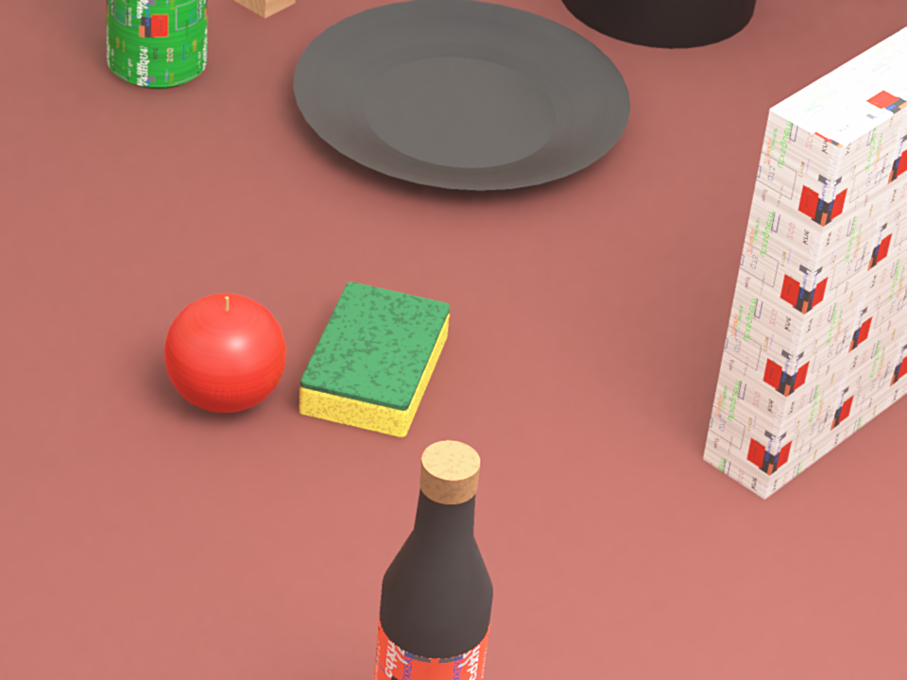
> How far from the camera would you say the spot at pixel (52, 430) is?
The depth is 1.63 m.
> Let me know the depth of the plate at (461, 94).
I'd say 1.96 m.
> Given 0.7 m, is the bottle at (437, 580) nearer the camera than that?
no
> distance from camera to the spot at pixel (517, 173)?
Depth: 1.87 m.
> Any idea how far the spot at pixel (52, 430) is from the sponge at (374, 359)?
My estimate is 0.21 m.
> How far into the scene is the sponge at (374, 359), counting from the camera?
Depth: 1.67 m.
